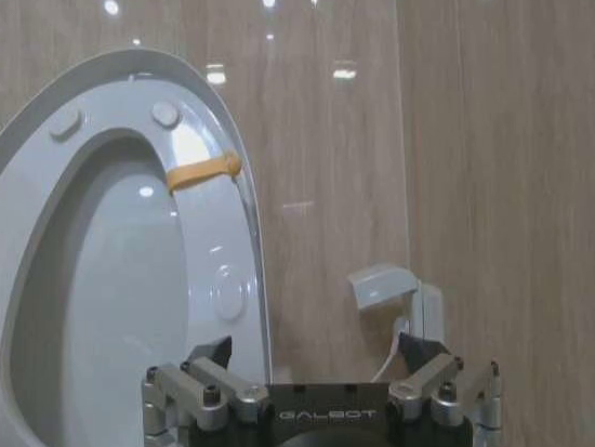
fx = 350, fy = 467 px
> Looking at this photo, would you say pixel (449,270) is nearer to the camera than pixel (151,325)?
No
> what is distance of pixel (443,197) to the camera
604 mm
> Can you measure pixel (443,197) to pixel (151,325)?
487 mm
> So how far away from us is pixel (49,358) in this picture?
427 mm
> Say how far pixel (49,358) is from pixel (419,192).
645 mm
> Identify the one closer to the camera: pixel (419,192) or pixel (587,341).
Pixel (587,341)
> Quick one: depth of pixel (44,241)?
451 mm
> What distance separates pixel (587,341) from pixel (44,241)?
620 mm
